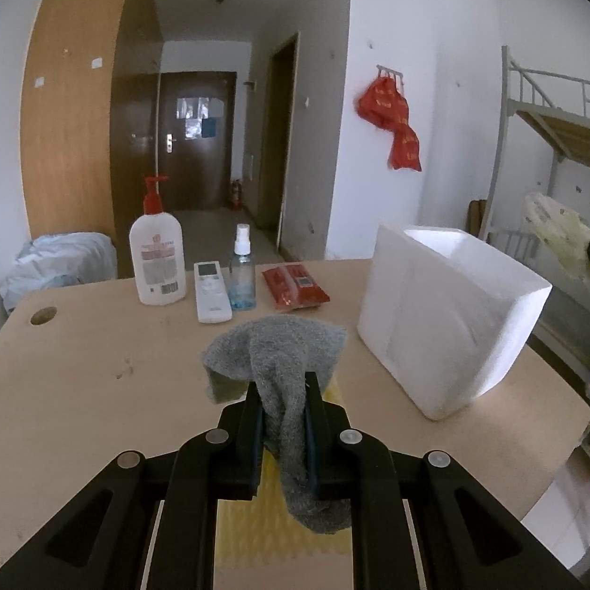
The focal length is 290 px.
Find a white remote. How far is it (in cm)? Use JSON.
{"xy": [213, 304], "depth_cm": 41.9}
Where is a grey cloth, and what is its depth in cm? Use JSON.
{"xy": [270, 351], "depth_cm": 10.9}
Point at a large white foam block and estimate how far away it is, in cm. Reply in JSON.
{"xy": [450, 310], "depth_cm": 23.7}
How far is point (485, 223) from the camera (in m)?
1.262
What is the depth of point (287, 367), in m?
0.104
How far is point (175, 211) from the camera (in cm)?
362.9
